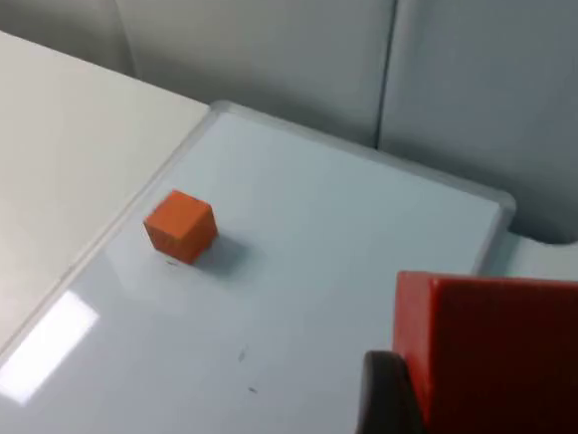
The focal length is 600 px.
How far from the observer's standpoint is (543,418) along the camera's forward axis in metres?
0.094

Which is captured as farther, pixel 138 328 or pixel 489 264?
pixel 489 264

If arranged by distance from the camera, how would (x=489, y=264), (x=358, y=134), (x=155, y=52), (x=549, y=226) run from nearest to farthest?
1. (x=489, y=264)
2. (x=549, y=226)
3. (x=358, y=134)
4. (x=155, y=52)

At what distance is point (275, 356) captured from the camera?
574 millimetres

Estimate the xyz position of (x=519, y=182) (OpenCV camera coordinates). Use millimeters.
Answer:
(260, -39, 686)

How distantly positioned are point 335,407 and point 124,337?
21.5 cm

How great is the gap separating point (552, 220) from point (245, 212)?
355 mm

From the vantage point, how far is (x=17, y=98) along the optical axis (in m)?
0.838

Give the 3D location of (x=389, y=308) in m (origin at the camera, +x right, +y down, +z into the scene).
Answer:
(0.100, 0.091, 0.602)

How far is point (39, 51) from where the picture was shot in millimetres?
902

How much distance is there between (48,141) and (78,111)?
0.202 feet

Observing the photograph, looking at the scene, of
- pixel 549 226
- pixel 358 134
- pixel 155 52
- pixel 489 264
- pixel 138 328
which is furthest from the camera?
pixel 155 52

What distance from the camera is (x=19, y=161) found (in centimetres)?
76.2

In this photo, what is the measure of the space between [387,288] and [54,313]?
0.337 metres

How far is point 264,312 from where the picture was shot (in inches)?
23.81

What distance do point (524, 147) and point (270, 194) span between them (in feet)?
0.923

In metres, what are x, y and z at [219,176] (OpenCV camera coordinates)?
(-0.083, -0.048, 0.722)

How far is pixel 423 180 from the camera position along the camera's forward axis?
0.706 metres

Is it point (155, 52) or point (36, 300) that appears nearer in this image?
point (36, 300)

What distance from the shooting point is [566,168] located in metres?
0.638

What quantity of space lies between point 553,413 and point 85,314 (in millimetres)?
577

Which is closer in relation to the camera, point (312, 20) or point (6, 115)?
point (312, 20)

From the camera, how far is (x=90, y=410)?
55.0cm
